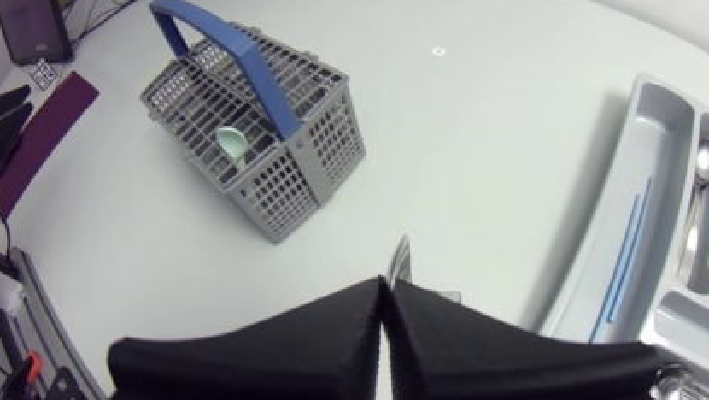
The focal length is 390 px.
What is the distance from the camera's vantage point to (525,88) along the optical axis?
0.439 m

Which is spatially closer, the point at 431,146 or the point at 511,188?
the point at 511,188

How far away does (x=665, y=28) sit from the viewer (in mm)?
455

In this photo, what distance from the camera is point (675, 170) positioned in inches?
12.50

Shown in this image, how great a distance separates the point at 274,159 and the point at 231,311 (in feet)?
0.561

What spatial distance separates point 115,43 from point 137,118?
14.80 inches

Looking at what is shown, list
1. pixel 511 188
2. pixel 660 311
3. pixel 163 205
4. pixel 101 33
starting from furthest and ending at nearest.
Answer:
pixel 101 33 → pixel 163 205 → pixel 511 188 → pixel 660 311

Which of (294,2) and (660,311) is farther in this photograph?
(294,2)

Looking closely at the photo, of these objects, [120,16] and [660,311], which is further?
[120,16]

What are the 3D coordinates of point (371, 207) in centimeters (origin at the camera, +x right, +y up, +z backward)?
(1.8, -0.8, -40.1)

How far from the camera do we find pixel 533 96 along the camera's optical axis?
1.412ft

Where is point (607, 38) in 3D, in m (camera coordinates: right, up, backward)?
(0.377, 0.243, -0.458)

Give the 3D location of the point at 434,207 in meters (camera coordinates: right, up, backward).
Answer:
(0.081, -0.008, -0.386)

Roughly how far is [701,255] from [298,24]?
2.158 ft

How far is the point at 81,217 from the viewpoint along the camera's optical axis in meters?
0.493

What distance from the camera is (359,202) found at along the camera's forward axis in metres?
0.407

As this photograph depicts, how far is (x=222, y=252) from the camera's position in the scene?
0.412 m

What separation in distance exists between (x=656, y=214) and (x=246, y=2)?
2.519ft

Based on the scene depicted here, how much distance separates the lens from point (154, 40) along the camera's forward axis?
700 mm

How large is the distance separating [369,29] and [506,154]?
11.70 inches

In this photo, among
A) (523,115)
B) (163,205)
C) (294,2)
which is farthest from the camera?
(294,2)

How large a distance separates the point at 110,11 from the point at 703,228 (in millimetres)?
1405

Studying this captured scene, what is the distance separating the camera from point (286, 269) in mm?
387
